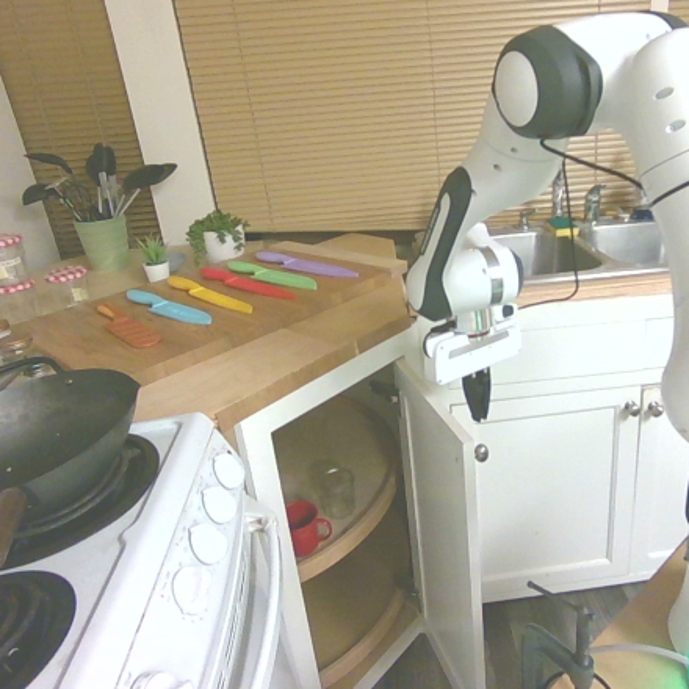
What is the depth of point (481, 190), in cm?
77.2
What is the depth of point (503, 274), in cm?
91.7
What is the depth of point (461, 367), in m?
1.044
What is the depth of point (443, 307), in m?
0.899
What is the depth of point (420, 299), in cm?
90.1
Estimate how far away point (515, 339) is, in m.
1.108
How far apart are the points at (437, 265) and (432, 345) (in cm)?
19.6
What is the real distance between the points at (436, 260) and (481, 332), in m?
0.233
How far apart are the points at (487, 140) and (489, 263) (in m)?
0.214
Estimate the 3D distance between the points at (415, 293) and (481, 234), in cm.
15.9
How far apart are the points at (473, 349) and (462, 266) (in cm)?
20.1
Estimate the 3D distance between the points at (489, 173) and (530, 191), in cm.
5.8
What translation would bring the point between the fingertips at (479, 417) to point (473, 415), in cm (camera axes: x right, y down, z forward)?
-1.2, -0.3, -0.3
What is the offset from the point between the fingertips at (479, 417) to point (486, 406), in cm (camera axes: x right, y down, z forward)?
1.0, -2.1, -1.0
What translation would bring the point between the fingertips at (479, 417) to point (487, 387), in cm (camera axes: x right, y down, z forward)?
1.3, -5.5, -1.5
